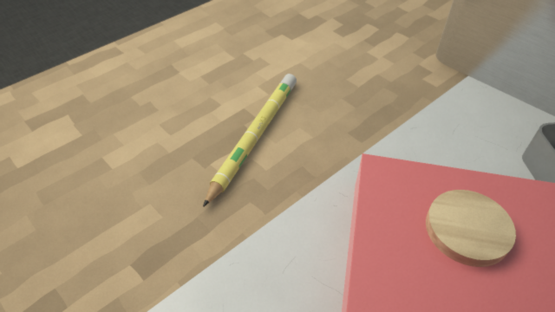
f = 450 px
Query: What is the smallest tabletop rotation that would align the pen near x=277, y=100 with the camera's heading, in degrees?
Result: 23
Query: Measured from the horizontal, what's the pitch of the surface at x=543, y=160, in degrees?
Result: 90
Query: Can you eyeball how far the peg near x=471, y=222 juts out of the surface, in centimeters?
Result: 0.7
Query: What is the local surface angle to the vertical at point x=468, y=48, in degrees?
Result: 0
